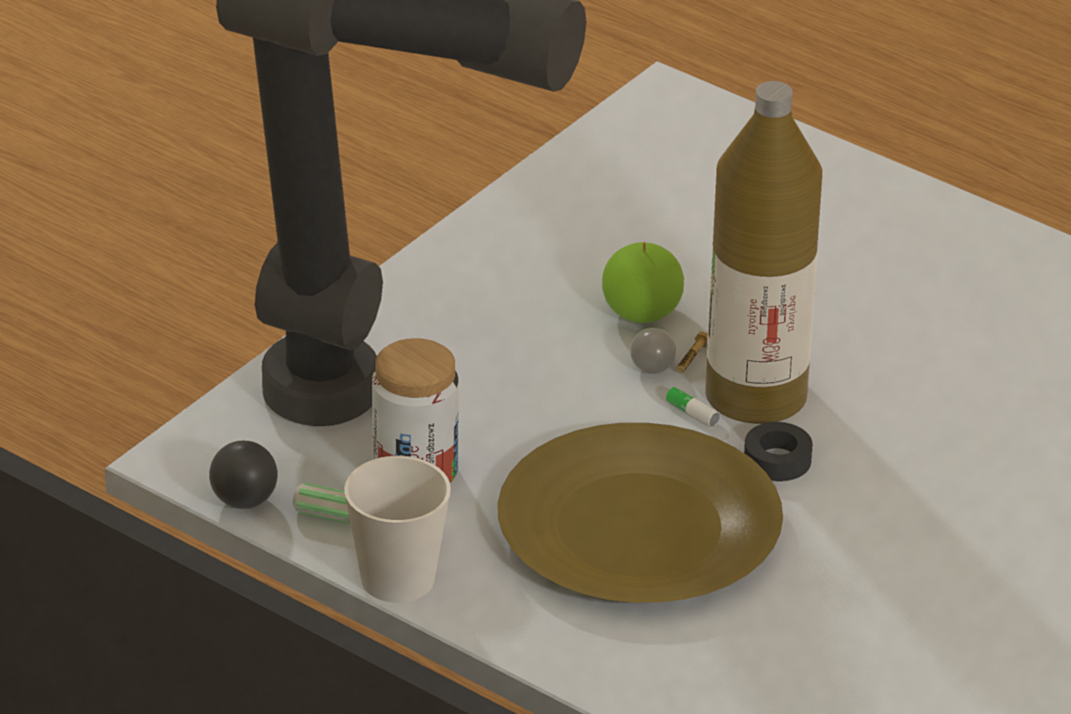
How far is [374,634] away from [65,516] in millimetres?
1410

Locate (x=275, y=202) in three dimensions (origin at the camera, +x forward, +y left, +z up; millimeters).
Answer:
(3589, 214, 127)

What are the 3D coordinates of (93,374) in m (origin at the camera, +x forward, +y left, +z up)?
(4.885, 0.495, -0.019)

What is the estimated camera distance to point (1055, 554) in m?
3.589

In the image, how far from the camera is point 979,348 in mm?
3813

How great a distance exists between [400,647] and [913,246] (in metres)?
0.860

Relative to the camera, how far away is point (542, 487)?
363.0cm

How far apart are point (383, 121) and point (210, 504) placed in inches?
67.92

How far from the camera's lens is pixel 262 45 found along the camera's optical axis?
3.460 m

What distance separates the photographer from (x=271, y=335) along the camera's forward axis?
494.8 cm

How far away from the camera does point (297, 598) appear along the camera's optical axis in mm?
4583

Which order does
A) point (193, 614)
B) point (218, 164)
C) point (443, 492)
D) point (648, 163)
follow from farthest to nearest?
point (218, 164) > point (648, 163) > point (443, 492) > point (193, 614)

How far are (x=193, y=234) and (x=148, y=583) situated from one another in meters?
2.004

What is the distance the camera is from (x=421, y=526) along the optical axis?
11.383 feet

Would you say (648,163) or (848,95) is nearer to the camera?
(648,163)

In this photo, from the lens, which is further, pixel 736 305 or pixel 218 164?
pixel 218 164

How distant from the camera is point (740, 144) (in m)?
3.590

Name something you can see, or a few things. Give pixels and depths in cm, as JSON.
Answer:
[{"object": "bolt", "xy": [693, 351], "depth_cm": 378.6}, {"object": "cup", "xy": [397, 525], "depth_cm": 346.2}]
